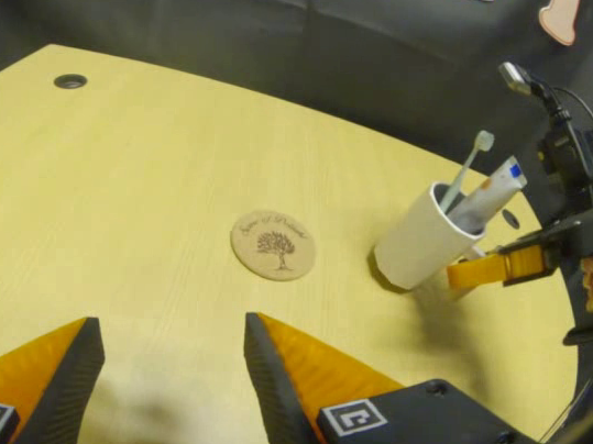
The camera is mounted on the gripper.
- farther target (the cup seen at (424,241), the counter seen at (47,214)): The cup.
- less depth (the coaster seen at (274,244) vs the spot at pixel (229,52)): The coaster seen at (274,244).
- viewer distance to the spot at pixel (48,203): 29.7 centimeters.
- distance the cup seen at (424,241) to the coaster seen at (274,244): 16.5 centimeters.
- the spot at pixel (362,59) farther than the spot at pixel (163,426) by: 49.4 centimeters.
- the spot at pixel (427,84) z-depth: 74.7 centimeters.
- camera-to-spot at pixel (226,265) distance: 35.1 centimeters.
